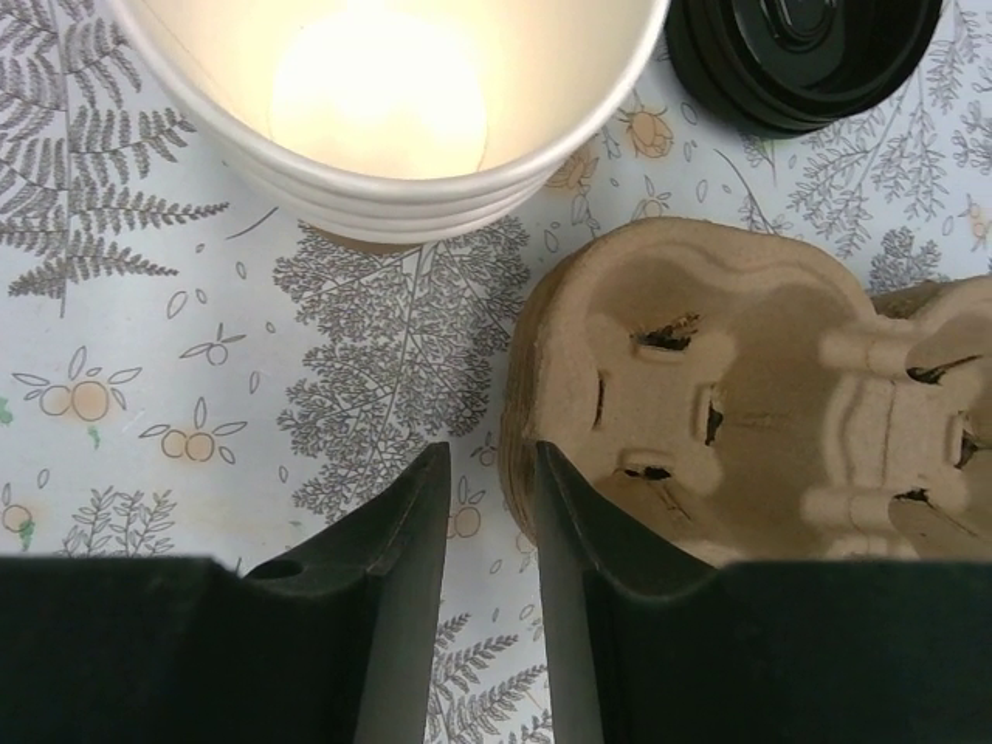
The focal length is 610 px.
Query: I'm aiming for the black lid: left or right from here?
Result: right
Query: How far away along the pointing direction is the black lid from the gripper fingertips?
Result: 14.9 centimetres
